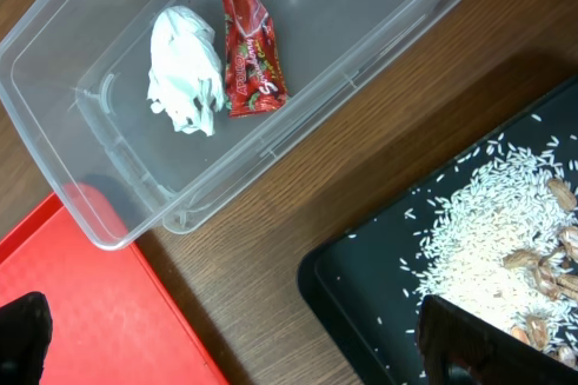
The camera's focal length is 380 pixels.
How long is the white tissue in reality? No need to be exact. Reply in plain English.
99 millimetres, roughly.

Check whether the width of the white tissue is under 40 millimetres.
no

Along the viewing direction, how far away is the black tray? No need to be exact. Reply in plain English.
Somewhere near 305 millimetres.

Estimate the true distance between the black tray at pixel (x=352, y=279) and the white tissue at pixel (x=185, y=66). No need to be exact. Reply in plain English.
Best guess: 221 millimetres.

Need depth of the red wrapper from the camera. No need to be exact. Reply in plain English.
It's 312 millimetres away.

